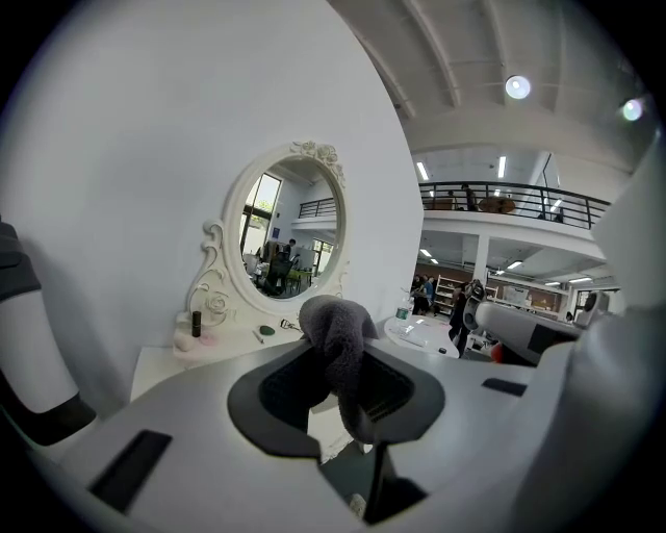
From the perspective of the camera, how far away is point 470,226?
265.6 cm

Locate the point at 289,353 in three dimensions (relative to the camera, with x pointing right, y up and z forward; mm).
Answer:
(-25, -52, 82)

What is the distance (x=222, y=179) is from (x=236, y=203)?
7.8 cm

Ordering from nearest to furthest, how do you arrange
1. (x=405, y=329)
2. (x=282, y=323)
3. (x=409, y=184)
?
1. (x=282, y=323)
2. (x=405, y=329)
3. (x=409, y=184)

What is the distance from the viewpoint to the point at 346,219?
0.711 m

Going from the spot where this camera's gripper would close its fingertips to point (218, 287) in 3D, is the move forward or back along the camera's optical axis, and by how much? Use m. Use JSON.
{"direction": "forward", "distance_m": 0.279}

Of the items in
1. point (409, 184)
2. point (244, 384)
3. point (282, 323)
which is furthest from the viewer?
point (409, 184)

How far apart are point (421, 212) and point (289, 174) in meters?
1.762

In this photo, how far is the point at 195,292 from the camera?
1.132 ft

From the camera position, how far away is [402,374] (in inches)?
2.40

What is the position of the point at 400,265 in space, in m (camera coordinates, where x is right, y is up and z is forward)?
(0.622, -0.016, 1.377)

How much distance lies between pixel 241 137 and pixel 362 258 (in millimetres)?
758

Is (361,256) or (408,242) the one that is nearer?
(361,256)

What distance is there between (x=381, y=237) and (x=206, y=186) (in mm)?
942

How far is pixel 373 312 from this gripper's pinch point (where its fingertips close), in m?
1.110

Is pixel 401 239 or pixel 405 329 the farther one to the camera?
pixel 401 239

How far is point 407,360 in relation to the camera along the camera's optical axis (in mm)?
70

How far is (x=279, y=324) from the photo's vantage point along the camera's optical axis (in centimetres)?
54.7

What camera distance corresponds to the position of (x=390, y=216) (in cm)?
106.3

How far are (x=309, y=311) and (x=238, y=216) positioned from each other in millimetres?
420

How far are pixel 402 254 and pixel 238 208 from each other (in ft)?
4.339

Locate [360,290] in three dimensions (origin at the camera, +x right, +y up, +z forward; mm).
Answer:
(169, -160, 921)

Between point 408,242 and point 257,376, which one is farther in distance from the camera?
point 408,242

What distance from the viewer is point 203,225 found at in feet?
1.103

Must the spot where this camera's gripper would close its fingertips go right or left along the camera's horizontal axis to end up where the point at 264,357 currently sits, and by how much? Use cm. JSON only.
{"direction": "left", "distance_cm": 4.5}

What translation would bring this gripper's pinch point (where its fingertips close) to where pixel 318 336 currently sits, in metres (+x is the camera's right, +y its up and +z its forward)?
(-0.017, 0.007, -0.015)

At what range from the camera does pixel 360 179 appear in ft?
2.433
